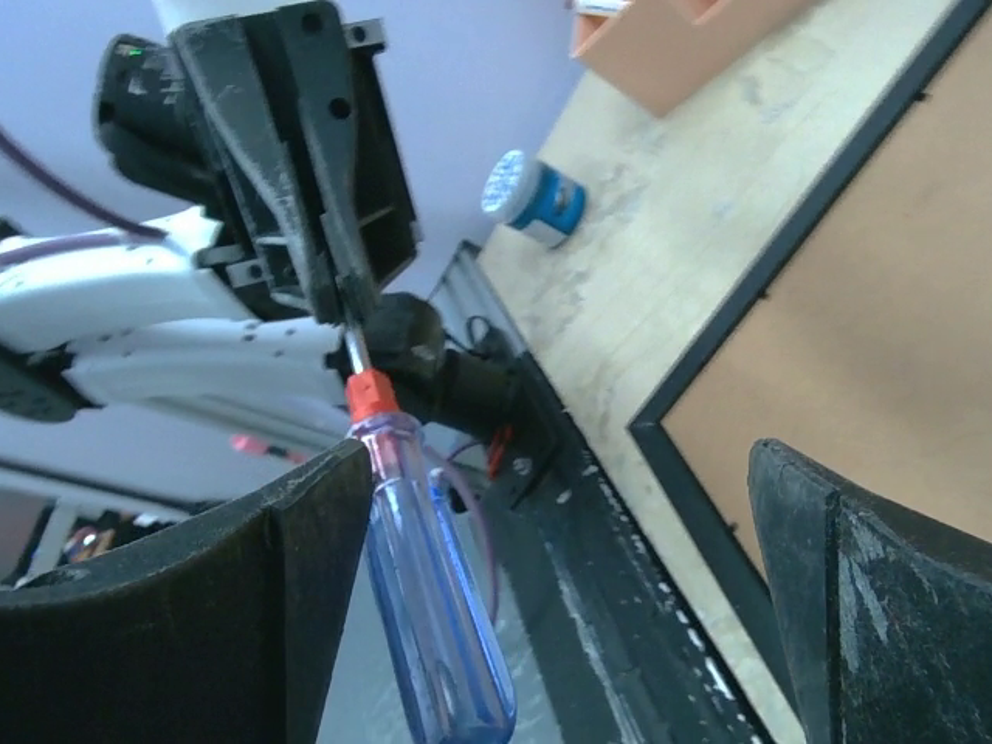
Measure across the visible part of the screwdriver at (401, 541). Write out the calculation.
Actual span ≈ 1.9 cm
Edges: (365, 551), (453, 528)
Span in the image = √((453 - 365)² + (551 - 528)²) = 91 px
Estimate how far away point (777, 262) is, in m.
0.354
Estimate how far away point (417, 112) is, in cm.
70.0
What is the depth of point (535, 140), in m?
0.747
